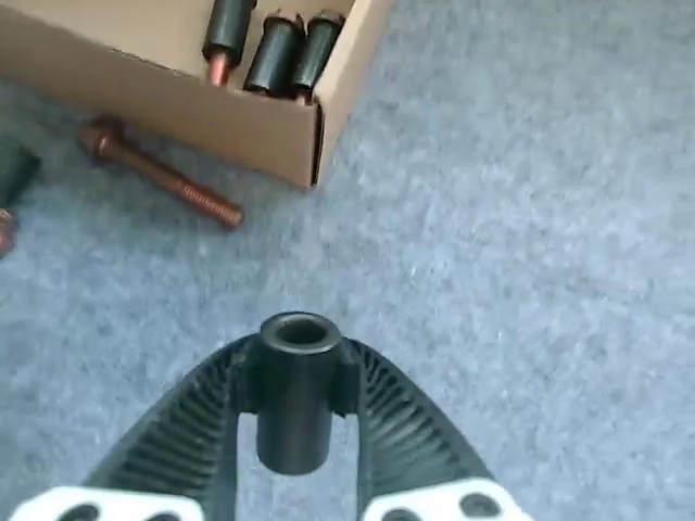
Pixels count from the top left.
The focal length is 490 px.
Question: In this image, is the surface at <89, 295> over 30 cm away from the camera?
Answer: no

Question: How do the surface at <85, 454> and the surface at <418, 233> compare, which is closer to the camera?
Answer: surface at <85, 454>

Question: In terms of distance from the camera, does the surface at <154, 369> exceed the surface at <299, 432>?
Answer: yes

